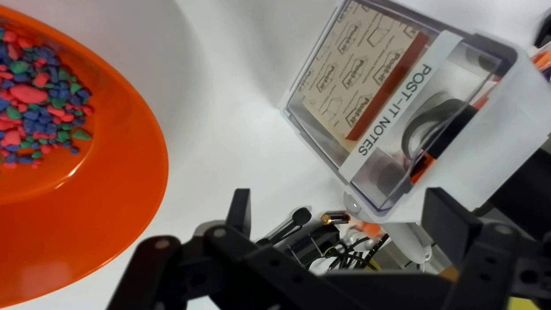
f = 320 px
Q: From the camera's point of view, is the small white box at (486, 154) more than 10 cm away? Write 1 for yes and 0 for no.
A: 1
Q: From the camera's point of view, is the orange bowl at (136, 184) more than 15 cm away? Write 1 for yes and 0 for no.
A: 1
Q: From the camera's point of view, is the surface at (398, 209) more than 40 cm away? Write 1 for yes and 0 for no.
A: 0
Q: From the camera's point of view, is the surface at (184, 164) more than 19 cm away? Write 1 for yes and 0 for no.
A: 1
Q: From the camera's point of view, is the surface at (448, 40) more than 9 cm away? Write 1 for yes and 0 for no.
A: 1
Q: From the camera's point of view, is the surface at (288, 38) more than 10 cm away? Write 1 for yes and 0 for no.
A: 1
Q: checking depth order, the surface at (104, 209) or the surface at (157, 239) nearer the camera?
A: Going with the surface at (157, 239).
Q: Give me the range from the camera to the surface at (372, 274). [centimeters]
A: Depth: 9.5 cm.
